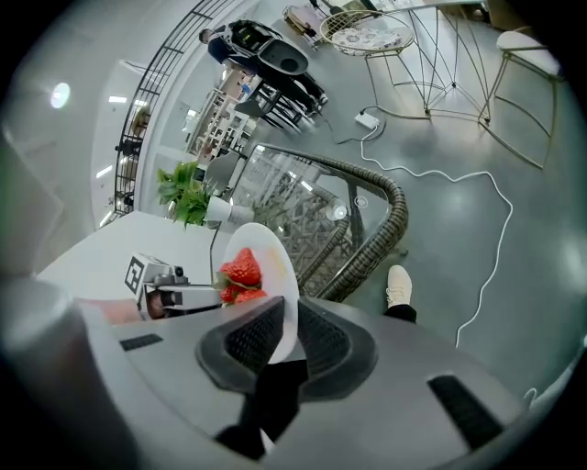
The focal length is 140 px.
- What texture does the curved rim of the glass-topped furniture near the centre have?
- A woven, wicker-like texture
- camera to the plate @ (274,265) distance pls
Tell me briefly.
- It's 0.122 metres away.
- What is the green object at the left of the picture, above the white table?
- A potted plant
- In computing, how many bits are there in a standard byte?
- Eight bits
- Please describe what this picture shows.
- A wide-angle view shows a dark two-jawed gripper at a white plate of strawberries, with a plant, wicker-edged furniture, chairs and a person in a bright room with a grey floor.
